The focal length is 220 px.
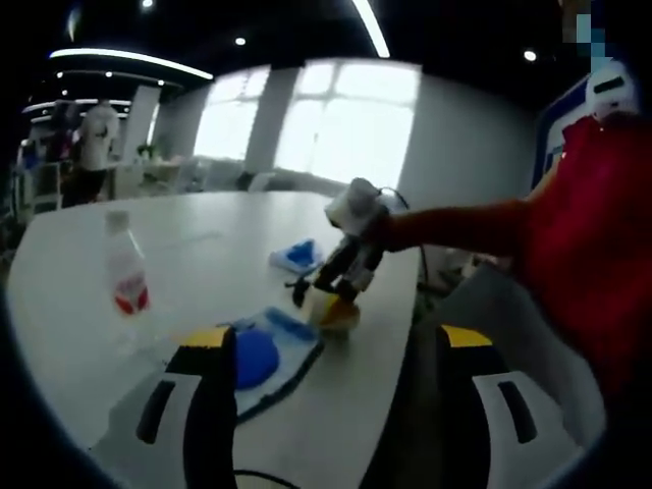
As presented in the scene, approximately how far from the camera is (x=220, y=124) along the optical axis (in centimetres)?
321.3

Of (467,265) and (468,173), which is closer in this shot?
(467,265)

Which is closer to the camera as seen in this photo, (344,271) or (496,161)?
(344,271)

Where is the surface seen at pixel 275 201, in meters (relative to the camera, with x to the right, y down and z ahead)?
(-0.374, -0.239, 1.318)

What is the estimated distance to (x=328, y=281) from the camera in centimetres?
36.4

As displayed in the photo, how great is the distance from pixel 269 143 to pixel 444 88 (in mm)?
2519

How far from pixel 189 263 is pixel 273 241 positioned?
287 mm

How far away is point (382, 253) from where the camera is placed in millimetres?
297

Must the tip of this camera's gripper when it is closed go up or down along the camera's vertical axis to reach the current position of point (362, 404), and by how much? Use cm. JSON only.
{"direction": "down", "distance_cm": 14.8}

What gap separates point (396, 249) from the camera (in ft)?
1.026

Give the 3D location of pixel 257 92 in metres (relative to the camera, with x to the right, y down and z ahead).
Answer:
(-1.300, -2.457, 2.842)

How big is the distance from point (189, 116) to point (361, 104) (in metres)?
3.915

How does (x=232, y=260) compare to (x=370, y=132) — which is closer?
(x=232, y=260)

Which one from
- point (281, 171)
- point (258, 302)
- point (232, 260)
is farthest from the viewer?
point (281, 171)

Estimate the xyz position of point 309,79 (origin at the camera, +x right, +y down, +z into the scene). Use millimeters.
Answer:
(-373, -2304, 2503)

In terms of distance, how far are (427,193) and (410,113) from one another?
977mm

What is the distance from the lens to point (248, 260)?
49.1cm

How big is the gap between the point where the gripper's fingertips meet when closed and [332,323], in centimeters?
16.5

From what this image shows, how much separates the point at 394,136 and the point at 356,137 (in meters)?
0.480

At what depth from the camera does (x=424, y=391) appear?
22.5cm

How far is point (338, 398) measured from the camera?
20.6cm

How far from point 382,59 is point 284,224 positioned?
107.13 inches

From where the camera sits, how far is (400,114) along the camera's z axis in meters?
2.169

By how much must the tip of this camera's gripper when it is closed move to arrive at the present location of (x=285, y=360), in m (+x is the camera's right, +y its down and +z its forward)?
(-0.060, 0.103, 0.114)

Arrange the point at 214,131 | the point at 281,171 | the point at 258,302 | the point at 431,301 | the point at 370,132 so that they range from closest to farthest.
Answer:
the point at 258,302 → the point at 431,301 → the point at 370,132 → the point at 281,171 → the point at 214,131

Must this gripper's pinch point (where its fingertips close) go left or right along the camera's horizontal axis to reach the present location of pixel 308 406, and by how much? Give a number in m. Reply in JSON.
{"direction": "left", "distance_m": 0.027}

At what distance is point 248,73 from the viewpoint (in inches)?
111.60
